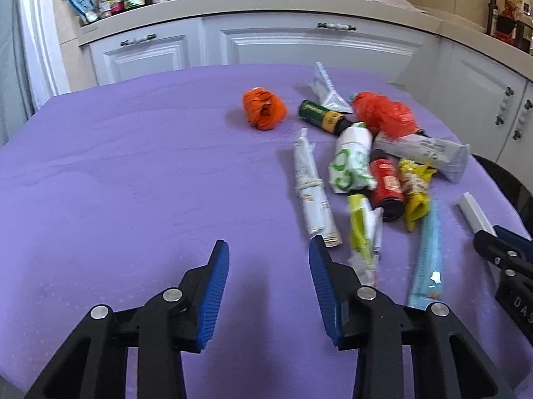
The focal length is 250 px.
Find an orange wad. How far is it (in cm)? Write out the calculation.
Location: (264, 108)
Opposite edges: (246, 116), (281, 99)
Span in the image = √((281 - 246)² + (116 - 99)²) = 39 px
Real span ≈ 4.2 cm
Depth = focal length × real span / span in the image = 250 × 4.2 / 39 = 26.9 cm
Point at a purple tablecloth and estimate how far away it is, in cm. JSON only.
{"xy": [100, 175], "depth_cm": 21.3}
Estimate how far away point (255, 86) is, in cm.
37.2
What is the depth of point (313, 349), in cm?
10.8
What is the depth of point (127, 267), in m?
0.141
